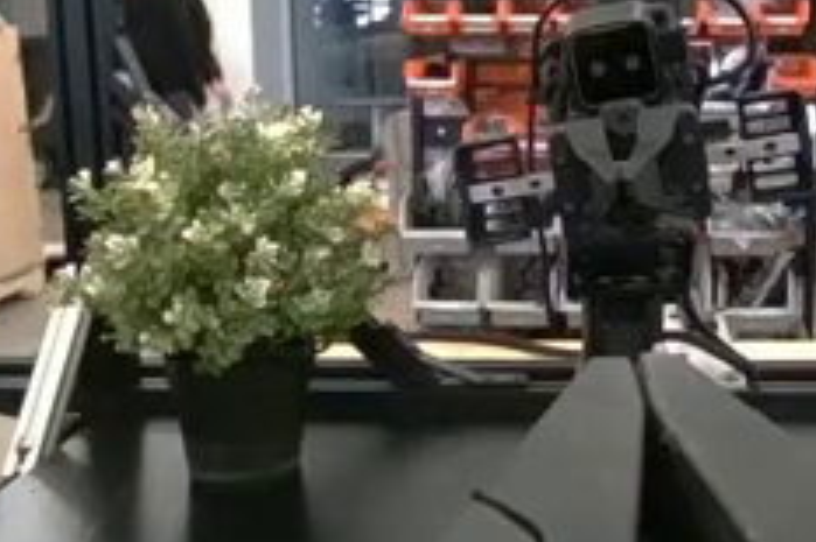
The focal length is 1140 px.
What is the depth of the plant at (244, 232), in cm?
59.1
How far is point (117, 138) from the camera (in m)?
0.726
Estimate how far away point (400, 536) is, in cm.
57.0
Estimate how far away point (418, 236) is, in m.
2.338
